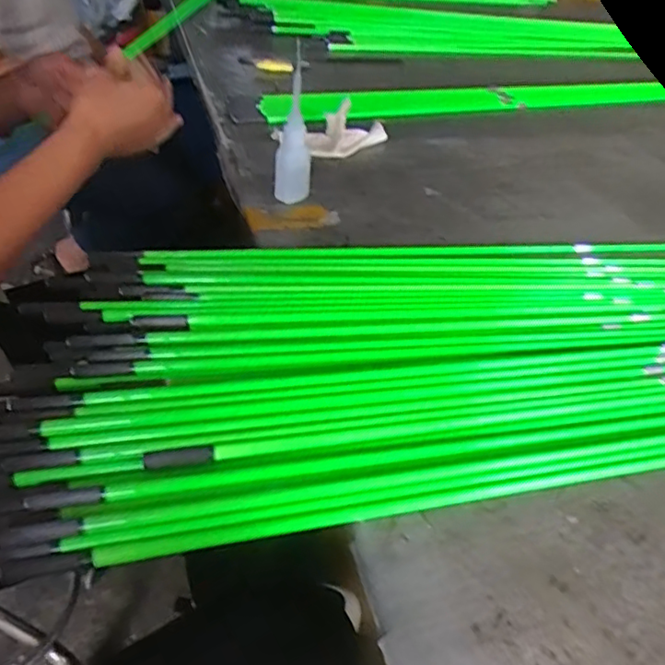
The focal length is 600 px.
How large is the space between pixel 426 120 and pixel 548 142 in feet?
0.52

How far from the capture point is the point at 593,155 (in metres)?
0.74

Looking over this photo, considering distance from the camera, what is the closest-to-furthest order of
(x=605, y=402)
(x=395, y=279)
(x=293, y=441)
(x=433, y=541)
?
1. (x=433, y=541)
2. (x=293, y=441)
3. (x=605, y=402)
4. (x=395, y=279)

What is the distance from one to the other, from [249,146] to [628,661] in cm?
58.9

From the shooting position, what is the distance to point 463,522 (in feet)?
1.08

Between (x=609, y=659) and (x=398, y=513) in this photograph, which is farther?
(x=398, y=513)

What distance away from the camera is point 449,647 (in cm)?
27.5

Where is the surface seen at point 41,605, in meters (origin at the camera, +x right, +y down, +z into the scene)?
(-0.525, 0.493, 1.076)

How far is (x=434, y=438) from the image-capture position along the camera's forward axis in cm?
36.0

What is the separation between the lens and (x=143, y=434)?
1.109 feet

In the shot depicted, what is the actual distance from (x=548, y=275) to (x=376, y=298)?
0.16 metres

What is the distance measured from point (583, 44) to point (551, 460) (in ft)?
3.99

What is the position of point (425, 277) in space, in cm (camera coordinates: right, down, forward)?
(7.6, -4.5, 49.2)

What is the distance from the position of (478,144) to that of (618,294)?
31.2 cm

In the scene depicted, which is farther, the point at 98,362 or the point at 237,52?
the point at 237,52

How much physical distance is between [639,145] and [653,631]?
2.138 feet

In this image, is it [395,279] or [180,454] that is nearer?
[180,454]

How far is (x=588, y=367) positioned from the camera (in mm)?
423

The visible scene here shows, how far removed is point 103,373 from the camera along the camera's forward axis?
1.236 ft

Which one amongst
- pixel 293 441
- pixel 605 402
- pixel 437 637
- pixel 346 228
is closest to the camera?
pixel 437 637

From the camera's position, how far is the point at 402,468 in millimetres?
343

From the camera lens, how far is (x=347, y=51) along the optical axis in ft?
3.23

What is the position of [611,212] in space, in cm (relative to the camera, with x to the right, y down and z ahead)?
(30.2, -13.0, 64.5)
